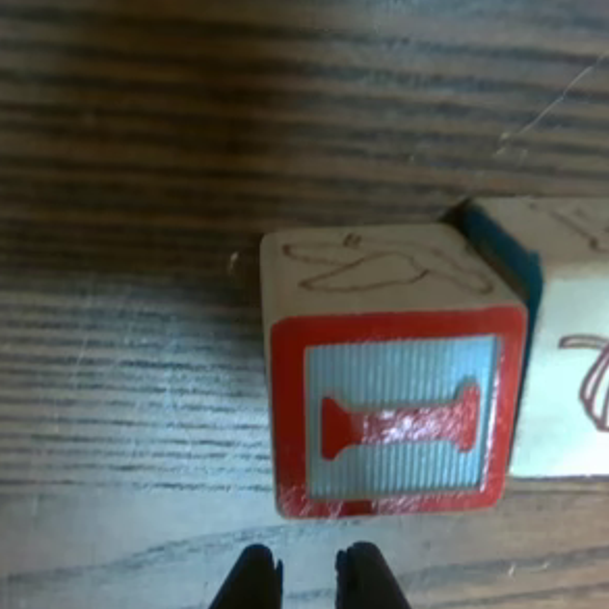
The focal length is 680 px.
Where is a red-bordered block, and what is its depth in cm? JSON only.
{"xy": [470, 420], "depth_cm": 8.2}
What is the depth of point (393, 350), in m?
0.077
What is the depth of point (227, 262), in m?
0.103
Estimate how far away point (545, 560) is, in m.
0.136
